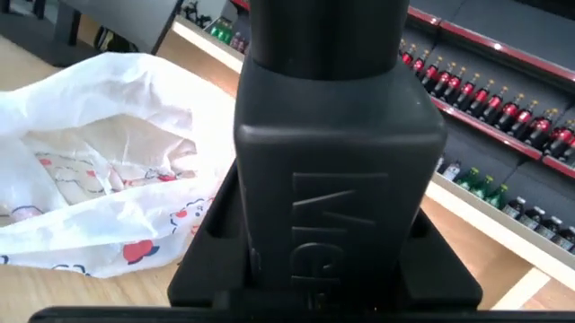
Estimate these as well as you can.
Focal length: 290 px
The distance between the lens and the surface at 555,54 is 69.3in.
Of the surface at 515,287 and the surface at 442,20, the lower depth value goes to the surface at 515,287.
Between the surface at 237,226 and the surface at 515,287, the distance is 15.2in.
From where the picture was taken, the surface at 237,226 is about 3.3in away.
